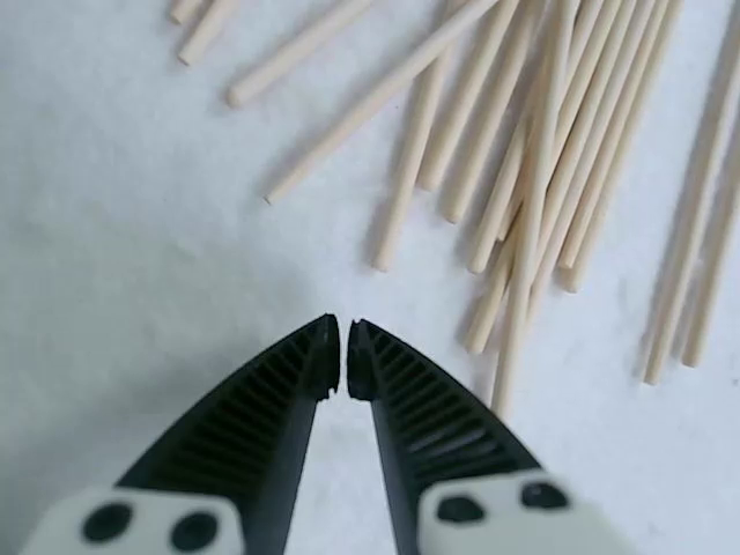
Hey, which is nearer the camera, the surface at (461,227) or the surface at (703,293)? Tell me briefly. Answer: The surface at (461,227) sits closer.
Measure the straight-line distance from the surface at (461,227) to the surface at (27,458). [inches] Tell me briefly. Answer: About 5.3in.
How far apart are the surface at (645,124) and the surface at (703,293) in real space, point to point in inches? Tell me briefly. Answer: Straight line: 2.6in.
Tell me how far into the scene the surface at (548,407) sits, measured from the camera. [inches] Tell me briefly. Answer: Roughly 7.1in.
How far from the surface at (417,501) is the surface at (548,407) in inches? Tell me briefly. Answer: The distance is about 4.5in.
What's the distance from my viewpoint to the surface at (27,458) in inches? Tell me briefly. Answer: That's 5.1in.
